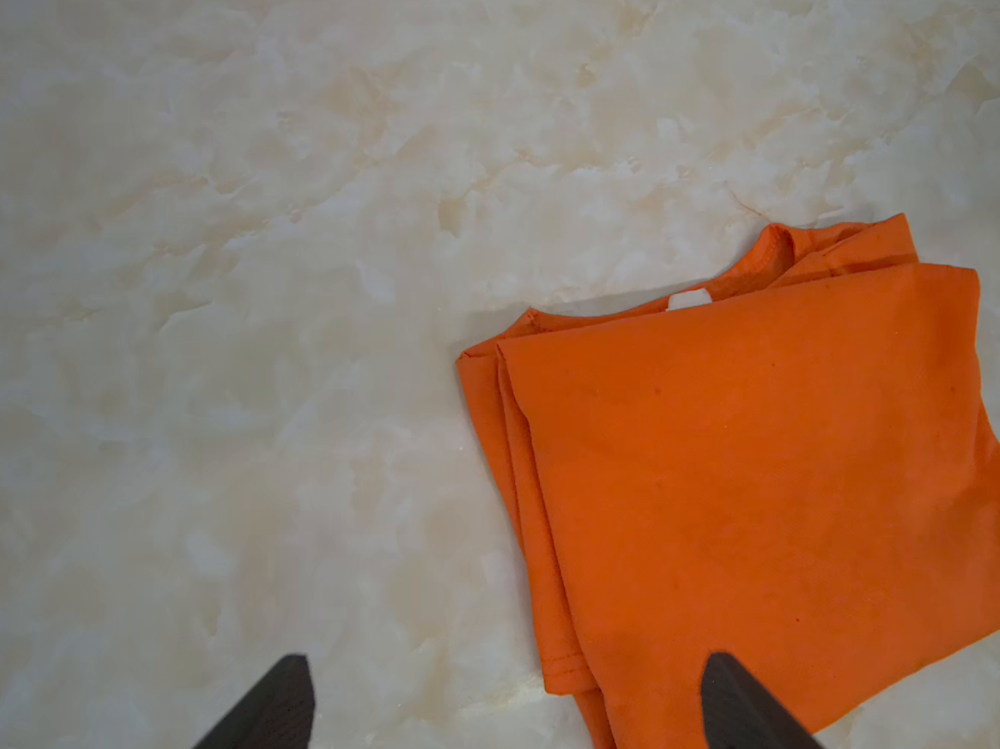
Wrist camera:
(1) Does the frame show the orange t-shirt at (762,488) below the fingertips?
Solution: no
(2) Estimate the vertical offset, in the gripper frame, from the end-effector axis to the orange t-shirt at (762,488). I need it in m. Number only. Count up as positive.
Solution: -0.057
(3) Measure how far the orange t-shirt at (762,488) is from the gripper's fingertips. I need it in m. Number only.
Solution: 0.188
